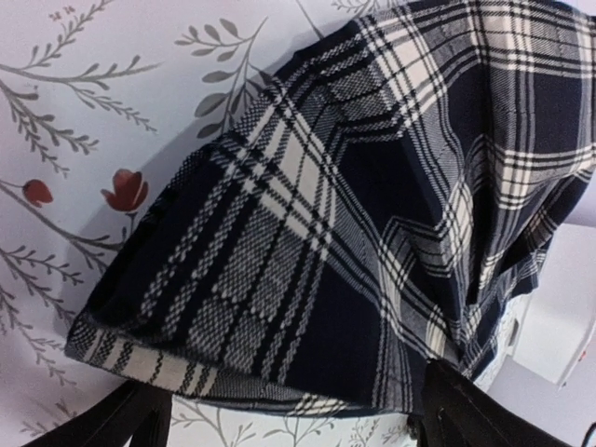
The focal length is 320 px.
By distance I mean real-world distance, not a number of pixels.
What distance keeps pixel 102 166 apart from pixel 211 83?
0.039 m

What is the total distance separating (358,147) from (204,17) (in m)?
0.069

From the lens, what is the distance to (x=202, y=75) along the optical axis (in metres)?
0.083

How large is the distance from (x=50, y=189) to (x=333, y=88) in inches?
3.64

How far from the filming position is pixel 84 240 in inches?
2.85

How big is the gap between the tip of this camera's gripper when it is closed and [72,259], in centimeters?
7.7

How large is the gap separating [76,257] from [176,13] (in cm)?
7.3

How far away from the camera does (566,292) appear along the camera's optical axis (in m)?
0.453

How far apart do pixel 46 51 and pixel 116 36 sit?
0.064 feet

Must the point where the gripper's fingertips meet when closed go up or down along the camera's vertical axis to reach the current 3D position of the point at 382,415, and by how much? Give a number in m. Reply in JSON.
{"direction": "down", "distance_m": 0.107}

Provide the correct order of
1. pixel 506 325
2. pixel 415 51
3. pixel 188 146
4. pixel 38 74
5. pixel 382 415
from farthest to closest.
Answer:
pixel 506 325 > pixel 382 415 > pixel 415 51 > pixel 188 146 > pixel 38 74

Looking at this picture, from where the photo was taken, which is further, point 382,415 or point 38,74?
point 382,415

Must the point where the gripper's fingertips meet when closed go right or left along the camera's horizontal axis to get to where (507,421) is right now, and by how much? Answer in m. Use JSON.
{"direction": "right", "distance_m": 0.050}

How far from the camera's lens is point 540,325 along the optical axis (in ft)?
1.537

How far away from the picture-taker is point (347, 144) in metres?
0.110

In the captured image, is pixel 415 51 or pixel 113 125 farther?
pixel 415 51

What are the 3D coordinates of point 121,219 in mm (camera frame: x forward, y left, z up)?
(78, 48, 0)

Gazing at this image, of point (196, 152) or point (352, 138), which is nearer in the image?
point (196, 152)

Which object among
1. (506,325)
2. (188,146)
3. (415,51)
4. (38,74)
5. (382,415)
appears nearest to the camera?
(38,74)

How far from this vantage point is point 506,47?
11.6 centimetres

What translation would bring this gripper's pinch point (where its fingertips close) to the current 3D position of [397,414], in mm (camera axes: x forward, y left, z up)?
(144, -91, -123)

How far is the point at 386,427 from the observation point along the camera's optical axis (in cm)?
23.1

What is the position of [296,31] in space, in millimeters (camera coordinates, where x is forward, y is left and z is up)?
(97, 0, 65)

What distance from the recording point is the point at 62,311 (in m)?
0.071

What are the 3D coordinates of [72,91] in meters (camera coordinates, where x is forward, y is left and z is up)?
(0.062, 0.056, 0.032)

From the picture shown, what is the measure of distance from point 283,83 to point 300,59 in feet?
0.043

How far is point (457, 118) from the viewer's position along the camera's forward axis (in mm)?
126
